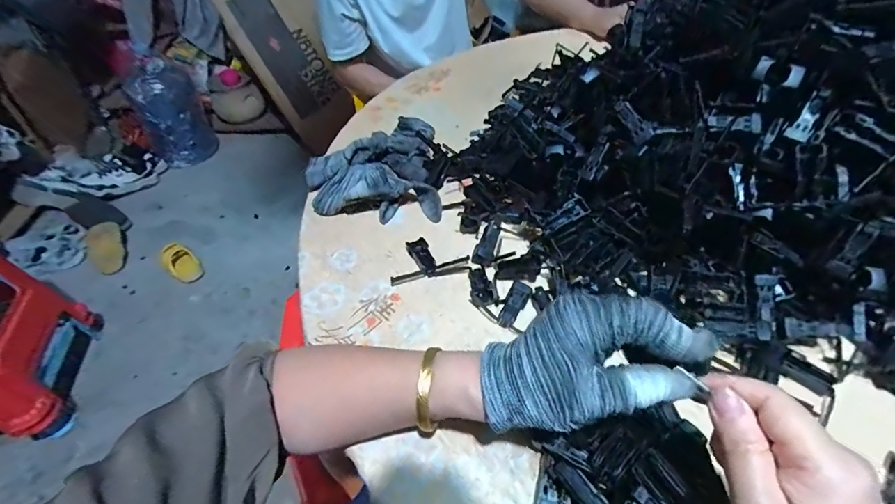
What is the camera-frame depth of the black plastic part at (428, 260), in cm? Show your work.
Edges: (390, 278), (469, 262)
Real span across the view ~ 8.4 cm
Apparent span = sqrt((469 - 390)**2 + (278 - 262)**2) = 81 px
Focal length ~ 410 px
Distance = focal length * real span / apparent span = 410 * 8.4 / 81 = 42.5 cm
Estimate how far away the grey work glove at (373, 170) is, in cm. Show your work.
Edges: (304, 173), (430, 173)
Real span across the view ~ 16.0 cm
Apparent span = 430 - 304 = 126 px
Distance = focal length * real span / apparent span = 410 * 16.0 / 126 = 52.1 cm
